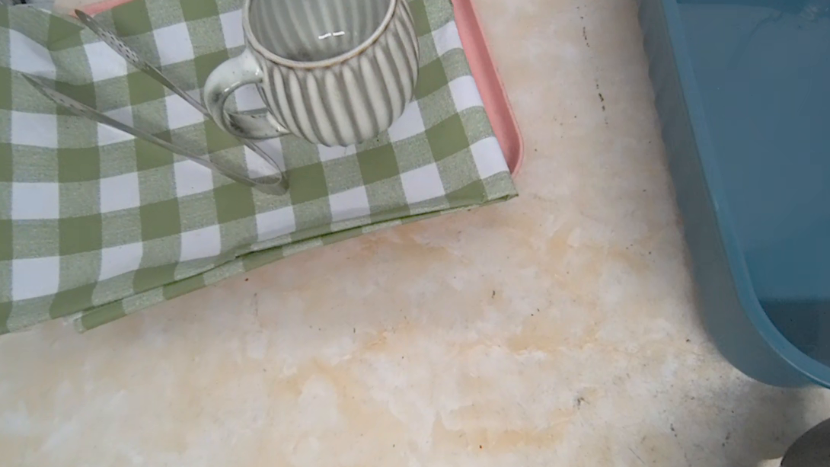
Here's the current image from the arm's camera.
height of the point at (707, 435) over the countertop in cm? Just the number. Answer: 0.0
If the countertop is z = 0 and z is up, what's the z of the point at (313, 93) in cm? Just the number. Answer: 6.6
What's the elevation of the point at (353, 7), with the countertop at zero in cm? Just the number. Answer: 5.0
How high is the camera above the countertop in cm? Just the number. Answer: 29.4
